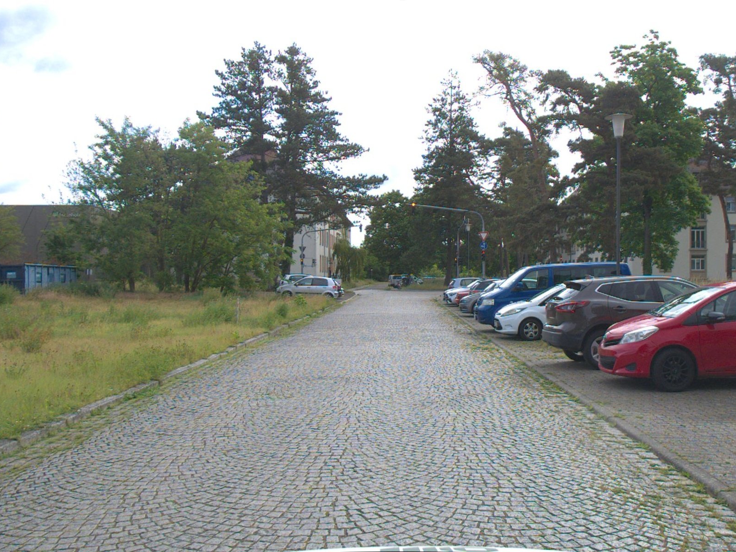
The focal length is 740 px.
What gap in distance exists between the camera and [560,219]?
1757 inches

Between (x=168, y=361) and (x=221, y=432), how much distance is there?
16.6 ft

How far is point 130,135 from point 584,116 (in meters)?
26.9

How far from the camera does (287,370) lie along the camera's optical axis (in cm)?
1264

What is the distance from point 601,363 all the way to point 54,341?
39.1ft

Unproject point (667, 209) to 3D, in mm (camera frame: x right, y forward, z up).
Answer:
(21985, 53638, 4682)

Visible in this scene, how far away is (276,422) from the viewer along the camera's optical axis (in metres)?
8.13

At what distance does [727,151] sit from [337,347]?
70628 mm

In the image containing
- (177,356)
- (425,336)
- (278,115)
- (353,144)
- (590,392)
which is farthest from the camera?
(353,144)

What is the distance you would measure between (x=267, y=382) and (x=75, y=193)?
1414 inches

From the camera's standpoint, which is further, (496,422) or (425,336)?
(425,336)

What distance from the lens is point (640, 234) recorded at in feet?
190

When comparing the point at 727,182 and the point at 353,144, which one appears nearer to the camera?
the point at 353,144

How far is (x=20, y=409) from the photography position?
27.4 feet

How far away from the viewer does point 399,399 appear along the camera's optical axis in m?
9.55

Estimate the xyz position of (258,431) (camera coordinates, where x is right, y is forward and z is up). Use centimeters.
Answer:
(-112, 772, -152)

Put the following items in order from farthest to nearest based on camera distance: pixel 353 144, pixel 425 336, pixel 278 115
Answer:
pixel 353 144
pixel 278 115
pixel 425 336

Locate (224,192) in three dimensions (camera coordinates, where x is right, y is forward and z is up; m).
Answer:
(-8.31, 43.56, 4.60)

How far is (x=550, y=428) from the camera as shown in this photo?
25.4ft

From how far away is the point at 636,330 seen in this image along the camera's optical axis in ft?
34.8

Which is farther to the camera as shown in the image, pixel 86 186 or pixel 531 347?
pixel 86 186

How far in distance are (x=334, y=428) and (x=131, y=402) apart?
3.53m

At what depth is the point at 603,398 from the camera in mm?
9831
